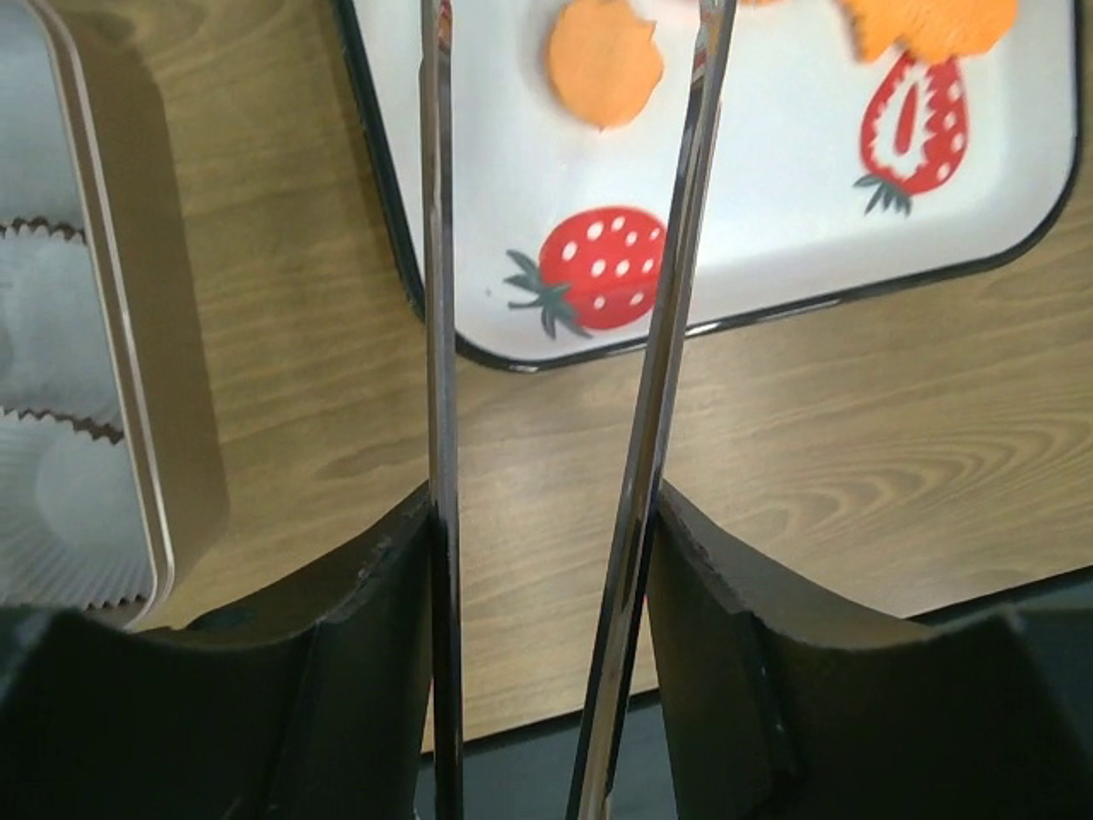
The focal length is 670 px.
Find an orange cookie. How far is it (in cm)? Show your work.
Position in the image: (935, 29)
Endpoints: (856, 32), (1006, 32)
Apparent span = 1006 - 856 = 150 px
Real span: about 5.5 cm
Depth = focal length * real span / apparent span = 670 * 5.5 / 150 = 24.6 cm
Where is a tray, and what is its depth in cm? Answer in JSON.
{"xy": [564, 200], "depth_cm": 24.7}
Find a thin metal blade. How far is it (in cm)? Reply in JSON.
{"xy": [441, 675], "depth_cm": 13.1}
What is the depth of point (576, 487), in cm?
27.6
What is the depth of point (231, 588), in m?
0.264
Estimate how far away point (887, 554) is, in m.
0.307
